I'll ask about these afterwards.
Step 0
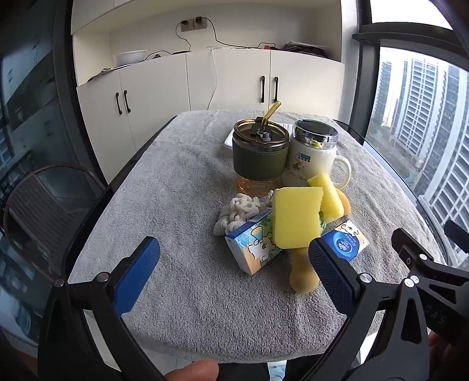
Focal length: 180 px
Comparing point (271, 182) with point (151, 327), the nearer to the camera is point (151, 327).
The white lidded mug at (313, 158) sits 10.0 inches from the camera.
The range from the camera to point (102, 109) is 31.2 inches.
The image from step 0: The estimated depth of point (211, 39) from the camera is 34.7 inches.
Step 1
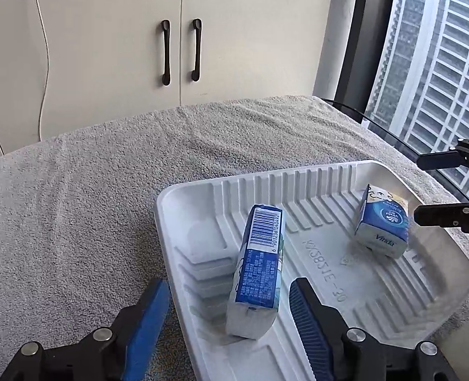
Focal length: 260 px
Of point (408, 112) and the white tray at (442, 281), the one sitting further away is point (408, 112).
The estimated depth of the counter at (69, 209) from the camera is 9.1 inches.
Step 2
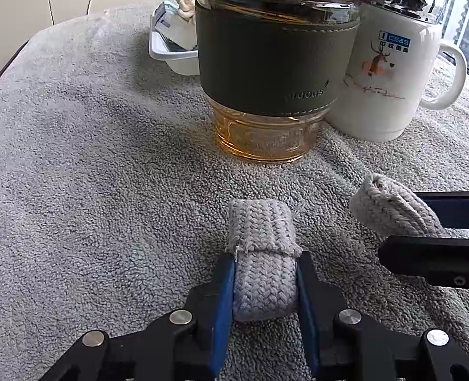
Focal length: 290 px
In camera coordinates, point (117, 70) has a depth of 10.8 inches.
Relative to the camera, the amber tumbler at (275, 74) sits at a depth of 5.0 inches.
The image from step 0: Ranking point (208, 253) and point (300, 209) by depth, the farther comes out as point (208, 253).
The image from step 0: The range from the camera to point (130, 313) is 5.9 inches.
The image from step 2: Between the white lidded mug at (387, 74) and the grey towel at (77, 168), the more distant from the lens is the grey towel.
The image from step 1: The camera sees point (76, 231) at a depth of 8.3 inches.
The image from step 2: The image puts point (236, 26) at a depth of 4.5 inches.
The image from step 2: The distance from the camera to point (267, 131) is 6.3 inches.
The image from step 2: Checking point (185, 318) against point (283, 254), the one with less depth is point (185, 318).
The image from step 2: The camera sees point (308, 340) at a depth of 3.2 inches.
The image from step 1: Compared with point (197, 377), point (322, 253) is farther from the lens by 4.3 inches.
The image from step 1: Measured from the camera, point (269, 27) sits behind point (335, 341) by 17.0 inches.
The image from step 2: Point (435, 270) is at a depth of 3.3 inches.
